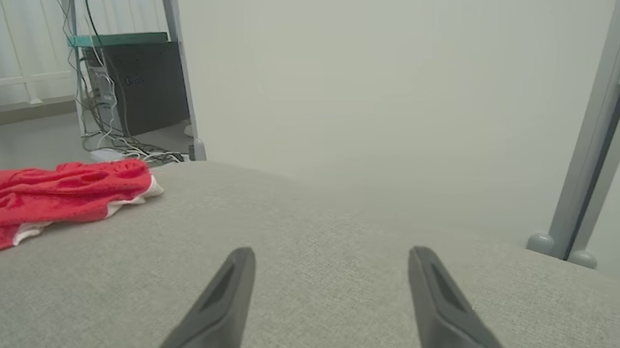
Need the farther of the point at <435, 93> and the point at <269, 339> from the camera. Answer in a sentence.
That's the point at <435, 93>.
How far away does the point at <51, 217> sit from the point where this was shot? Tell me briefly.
379 mm.
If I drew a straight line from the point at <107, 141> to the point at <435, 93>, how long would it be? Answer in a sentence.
They're about 2044 mm apart.
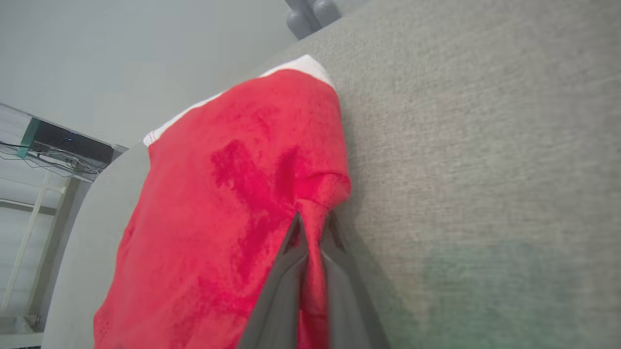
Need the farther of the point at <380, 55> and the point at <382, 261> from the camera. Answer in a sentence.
That's the point at <380, 55>.
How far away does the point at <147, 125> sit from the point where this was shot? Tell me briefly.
890 mm.
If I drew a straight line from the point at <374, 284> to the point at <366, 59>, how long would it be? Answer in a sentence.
They're about 137 mm apart.
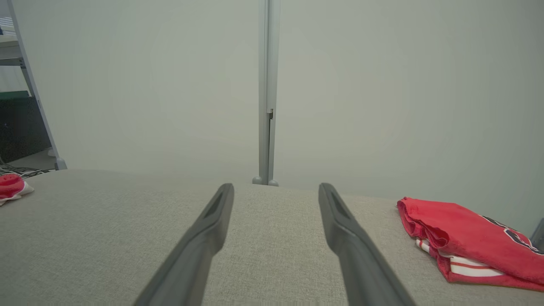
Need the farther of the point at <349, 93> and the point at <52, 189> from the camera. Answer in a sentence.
That's the point at <349, 93>.
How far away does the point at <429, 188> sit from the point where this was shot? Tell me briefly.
710 mm.
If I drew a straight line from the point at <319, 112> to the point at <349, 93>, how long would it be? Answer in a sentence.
They're about 105 mm apart.
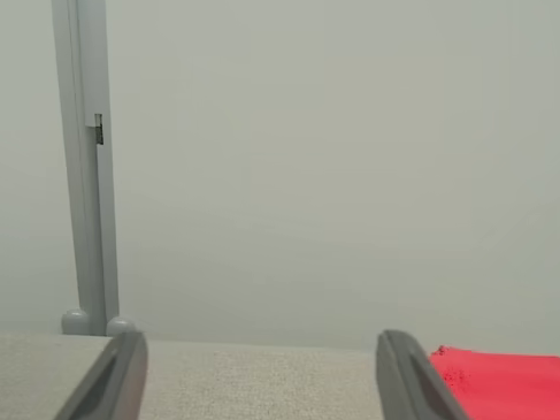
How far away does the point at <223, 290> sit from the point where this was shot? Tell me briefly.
753 mm.
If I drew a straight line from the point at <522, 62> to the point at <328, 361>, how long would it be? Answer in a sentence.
They're about 450 mm apart.
